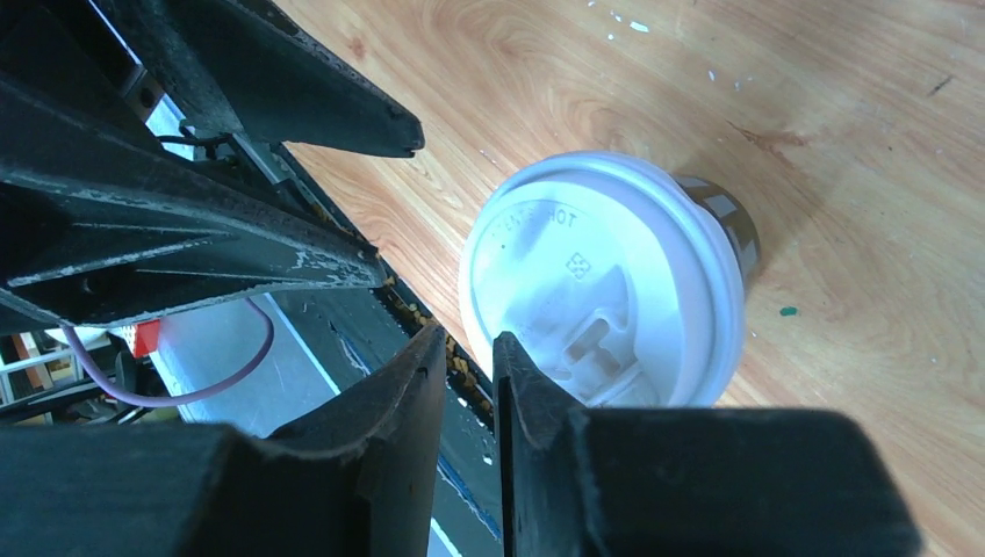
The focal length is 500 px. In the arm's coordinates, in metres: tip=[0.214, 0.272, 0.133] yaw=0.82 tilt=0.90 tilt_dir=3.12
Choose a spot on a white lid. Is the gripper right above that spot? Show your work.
White lid: pixel (599, 273)
Where the gripper would land: (635, 264)
Offset right in the picture ~ 0.036 m (measured parallel to the ground, though from here the point appears left of the landing spot)
Offset up in the picture ~ 0.023 m
Picture right, in the arm's axes = (cos(yaw), sin(yaw)) = (cos(0.82), sin(0.82)) = (0.682, 0.731)
Picture up, in the arm's axes = (-sin(yaw), cos(yaw)) = (-0.731, 0.682)
Move = offset right * picture right + offset up * picture up = 0.036 * (0.682, 0.731) + 0.023 * (-0.731, 0.682) = (0.008, 0.042) m
New position = tip + move = (0.214, 0.272) + (0.008, 0.042) = (0.222, 0.314) m
Distance to move = sqrt(0.008**2 + 0.042**2) = 0.043 m
Lined up (within 0.02 m)? 0.043 >= 0.02, so no
